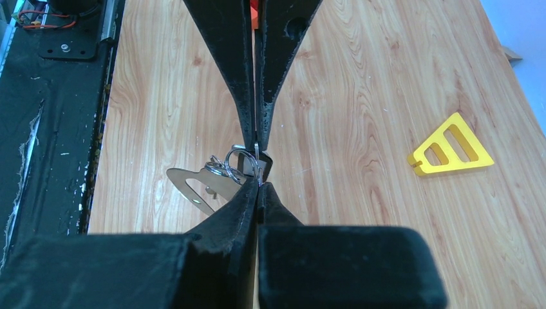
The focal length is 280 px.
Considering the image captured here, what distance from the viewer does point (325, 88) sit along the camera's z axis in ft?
1.440

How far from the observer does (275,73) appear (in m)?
0.112

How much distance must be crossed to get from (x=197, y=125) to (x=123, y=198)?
0.129 m

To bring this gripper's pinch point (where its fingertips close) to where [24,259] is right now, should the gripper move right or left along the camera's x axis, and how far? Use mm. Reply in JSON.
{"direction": "left", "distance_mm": 23}

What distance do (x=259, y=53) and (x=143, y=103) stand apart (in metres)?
0.324

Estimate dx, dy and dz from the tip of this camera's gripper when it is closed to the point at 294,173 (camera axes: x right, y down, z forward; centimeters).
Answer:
(3.9, 1.0, 22.7)

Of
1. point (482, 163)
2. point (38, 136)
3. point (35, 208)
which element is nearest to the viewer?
point (35, 208)

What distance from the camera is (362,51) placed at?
48.3cm

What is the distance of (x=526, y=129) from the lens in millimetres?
477

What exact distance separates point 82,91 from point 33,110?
5.9 cm

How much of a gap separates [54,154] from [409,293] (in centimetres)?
41.2

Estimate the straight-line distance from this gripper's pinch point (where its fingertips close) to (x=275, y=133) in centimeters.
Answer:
25.0

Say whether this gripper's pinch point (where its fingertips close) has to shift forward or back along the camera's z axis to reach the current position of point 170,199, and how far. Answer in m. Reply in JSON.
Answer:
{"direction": "forward", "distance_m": 0.188}

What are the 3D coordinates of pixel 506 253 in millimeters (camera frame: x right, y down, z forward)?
(331, 142, 383)

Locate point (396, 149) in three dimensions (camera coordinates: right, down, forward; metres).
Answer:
(0.193, -0.005, 0.418)

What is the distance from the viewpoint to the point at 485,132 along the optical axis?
1.508ft

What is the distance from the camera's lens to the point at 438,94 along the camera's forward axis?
47.4cm

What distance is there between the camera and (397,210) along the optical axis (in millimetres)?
381

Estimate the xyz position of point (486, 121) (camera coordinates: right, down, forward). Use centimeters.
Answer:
(37.1, -5.3, 46.9)

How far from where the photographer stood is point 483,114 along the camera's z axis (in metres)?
0.475

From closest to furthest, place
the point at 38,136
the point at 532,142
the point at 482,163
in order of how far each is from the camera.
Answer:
1. the point at 38,136
2. the point at 482,163
3. the point at 532,142

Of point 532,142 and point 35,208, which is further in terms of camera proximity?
point 532,142

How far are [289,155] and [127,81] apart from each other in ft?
0.822

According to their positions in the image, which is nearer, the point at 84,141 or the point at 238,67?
the point at 238,67

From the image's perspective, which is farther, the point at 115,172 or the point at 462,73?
the point at 462,73

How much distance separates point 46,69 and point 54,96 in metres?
0.044

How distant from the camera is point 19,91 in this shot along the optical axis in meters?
0.352
